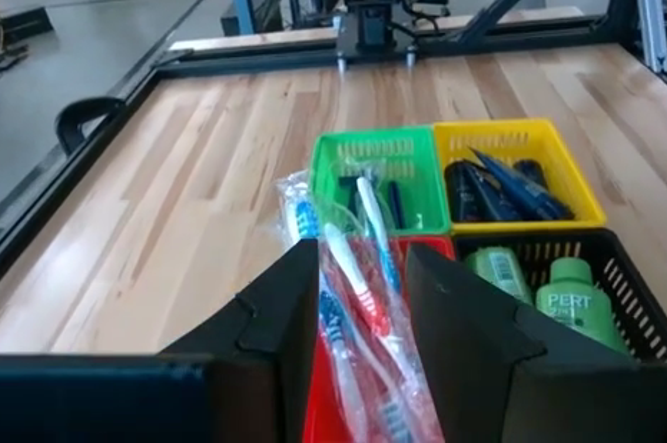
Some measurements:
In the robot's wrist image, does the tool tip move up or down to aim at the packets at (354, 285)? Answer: down
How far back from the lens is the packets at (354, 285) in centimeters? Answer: approximately 31.8 cm
